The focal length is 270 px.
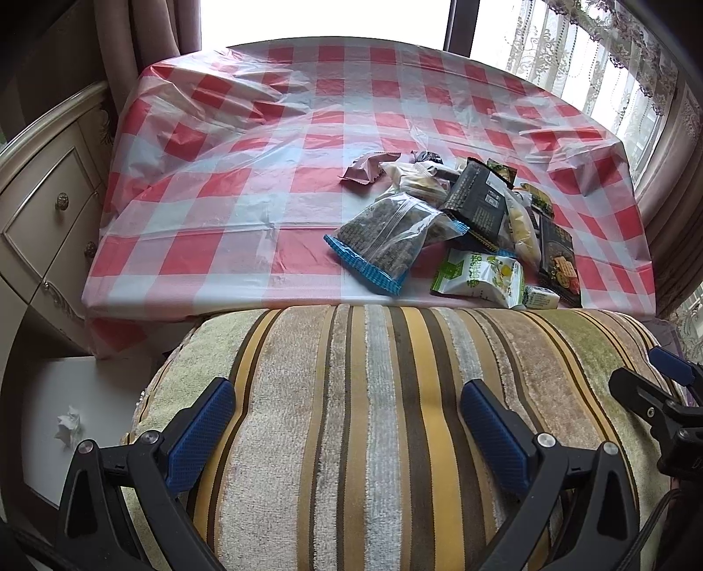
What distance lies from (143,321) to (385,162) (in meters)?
0.301

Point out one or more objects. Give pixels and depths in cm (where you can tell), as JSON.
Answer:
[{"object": "crumpled tissue", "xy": [68, 428]}, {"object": "red-and-white checked cloth", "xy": [246, 185], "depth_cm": 27.8}, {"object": "striped cushion", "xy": [386, 417], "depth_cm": 10.1}, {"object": "green-and-white packet", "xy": [480, 277], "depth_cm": 18.9}, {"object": "cream drawer cabinet", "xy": [40, 211]}]

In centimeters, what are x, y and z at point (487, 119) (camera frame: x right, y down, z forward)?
(29.7, -38.9, 41.8)

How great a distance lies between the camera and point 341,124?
0.385 meters

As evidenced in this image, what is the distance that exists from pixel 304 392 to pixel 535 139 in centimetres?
62.4

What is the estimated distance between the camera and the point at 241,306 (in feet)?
0.619

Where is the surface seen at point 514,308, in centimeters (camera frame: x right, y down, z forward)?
(12.6, 0.4, 17.6)

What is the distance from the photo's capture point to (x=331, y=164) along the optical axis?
30.4 centimetres

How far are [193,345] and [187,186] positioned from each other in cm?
24.1

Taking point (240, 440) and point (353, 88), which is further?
point (353, 88)

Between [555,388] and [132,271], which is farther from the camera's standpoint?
[132,271]

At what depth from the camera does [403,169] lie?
250 mm

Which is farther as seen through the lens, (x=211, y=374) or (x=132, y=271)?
(x=132, y=271)

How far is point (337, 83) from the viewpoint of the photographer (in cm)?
41.9

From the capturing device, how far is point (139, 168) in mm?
254

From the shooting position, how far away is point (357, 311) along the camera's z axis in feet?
0.527

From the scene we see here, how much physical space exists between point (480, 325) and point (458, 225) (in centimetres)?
10.0

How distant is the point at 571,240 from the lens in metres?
0.248
